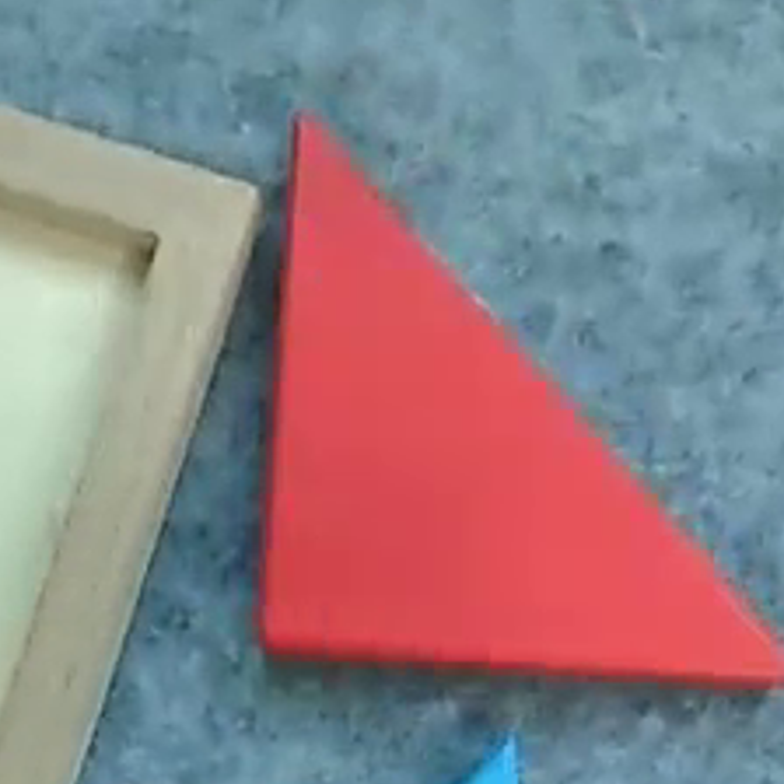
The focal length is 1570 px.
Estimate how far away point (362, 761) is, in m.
0.196
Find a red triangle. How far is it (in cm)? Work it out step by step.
Position in the image: (456, 519)
Endpoints: (270, 648), (559, 389)
Apparent size = √((559 - 270)² + (648 - 389)²) = 388 px
Real size ≈ 4.8 cm
Distance from the camera = focal length · real size / apparent size = 1570 · 4.8 / 388 = 19.4 cm
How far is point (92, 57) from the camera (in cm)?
20.4
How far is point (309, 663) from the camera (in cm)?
19.7
